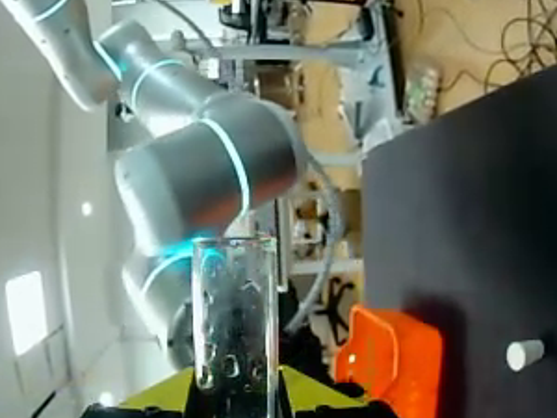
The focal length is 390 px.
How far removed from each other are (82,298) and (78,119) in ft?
6.548

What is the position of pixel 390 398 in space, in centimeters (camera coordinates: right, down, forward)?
(12.4, 19.8, 37.3)

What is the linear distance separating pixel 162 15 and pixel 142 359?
16.559ft

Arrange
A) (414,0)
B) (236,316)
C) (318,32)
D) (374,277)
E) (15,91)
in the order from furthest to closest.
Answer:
1. (318,32)
2. (15,91)
3. (414,0)
4. (374,277)
5. (236,316)

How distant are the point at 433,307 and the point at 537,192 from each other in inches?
8.35

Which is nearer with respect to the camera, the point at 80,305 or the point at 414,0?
the point at 414,0

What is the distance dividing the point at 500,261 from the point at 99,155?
16.615 feet

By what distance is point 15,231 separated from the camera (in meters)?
2.615

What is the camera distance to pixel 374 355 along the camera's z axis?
50.5 cm

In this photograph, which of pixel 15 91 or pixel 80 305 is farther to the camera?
pixel 80 305

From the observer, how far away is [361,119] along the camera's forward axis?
229.8 centimetres

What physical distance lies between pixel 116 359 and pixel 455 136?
5.419 metres

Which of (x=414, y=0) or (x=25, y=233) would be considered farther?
(x=25, y=233)

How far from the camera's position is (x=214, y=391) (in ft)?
0.330

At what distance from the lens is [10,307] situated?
2363 mm

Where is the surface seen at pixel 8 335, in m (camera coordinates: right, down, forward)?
(-1.973, 0.931, 2.306)

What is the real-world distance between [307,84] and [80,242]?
299.2 centimetres

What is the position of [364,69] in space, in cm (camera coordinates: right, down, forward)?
(52.4, -82.3, 220.7)

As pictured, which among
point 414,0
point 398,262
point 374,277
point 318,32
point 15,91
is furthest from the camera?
point 318,32

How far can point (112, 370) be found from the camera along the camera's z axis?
454.8cm

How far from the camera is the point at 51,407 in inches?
109.51

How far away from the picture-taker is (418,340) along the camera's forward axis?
0.391 m

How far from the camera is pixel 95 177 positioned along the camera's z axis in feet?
14.761
